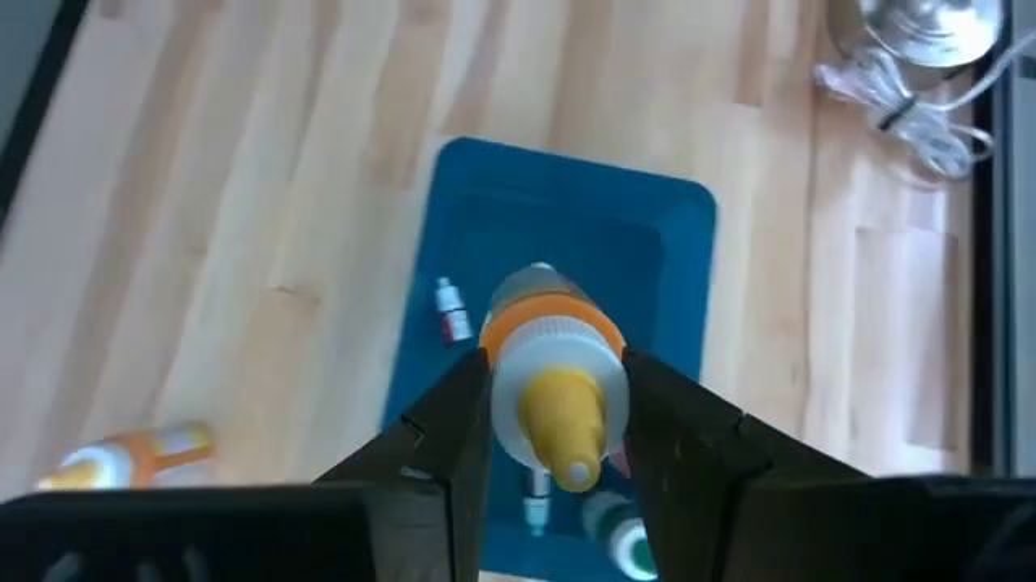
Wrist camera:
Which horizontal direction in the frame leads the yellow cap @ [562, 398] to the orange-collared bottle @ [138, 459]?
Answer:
left
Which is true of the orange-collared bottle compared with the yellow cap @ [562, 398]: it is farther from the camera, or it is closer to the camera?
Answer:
farther
